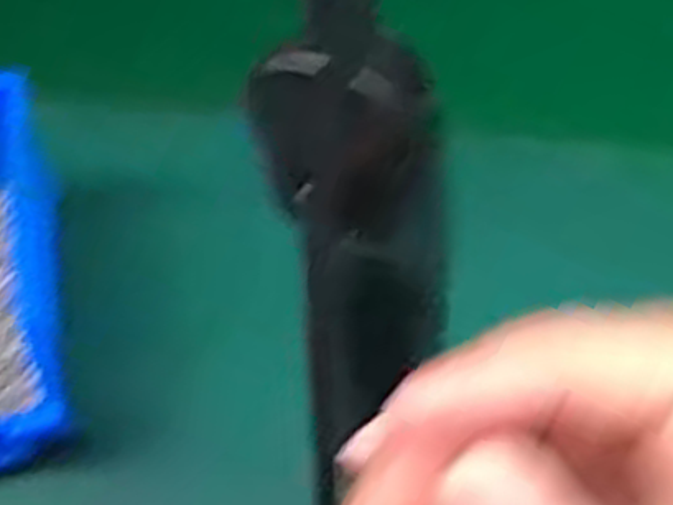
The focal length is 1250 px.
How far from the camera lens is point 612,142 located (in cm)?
56.3

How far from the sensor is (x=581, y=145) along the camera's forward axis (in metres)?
0.563

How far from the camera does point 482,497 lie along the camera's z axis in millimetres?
158

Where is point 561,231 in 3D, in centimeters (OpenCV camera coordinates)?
(10.5, -1.0, 57.3)

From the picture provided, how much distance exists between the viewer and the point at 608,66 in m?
0.567

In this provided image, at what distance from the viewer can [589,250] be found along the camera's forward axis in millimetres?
576

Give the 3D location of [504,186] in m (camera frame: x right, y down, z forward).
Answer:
(0.077, -0.030, 0.565)

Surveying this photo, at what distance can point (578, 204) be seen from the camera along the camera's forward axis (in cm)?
56.9

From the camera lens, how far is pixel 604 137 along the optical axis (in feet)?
1.845

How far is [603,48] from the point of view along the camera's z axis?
1.866 feet

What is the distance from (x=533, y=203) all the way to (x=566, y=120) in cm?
4.1

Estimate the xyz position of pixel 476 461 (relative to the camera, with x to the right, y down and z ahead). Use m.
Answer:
(0.018, 0.026, 0.159)

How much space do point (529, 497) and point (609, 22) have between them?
449 millimetres

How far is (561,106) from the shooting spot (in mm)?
562
